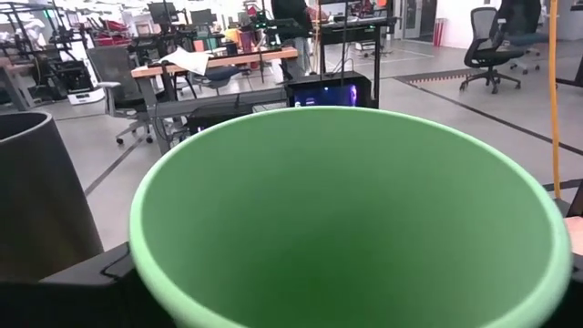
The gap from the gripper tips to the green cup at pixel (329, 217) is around 1.2cm.
